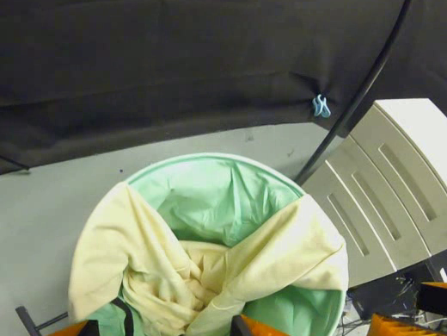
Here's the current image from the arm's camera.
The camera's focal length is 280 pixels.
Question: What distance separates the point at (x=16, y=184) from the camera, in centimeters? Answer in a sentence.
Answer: The depth is 71.4 cm.

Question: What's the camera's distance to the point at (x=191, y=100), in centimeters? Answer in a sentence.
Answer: The camera is 83.9 cm from the point at (x=191, y=100).

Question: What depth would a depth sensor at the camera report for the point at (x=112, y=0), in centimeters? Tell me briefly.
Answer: Close to 48.2 cm.

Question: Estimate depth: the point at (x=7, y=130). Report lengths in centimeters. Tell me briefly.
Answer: Approximately 60.7 cm.

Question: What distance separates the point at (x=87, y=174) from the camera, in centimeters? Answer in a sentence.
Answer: The depth is 83.5 cm.

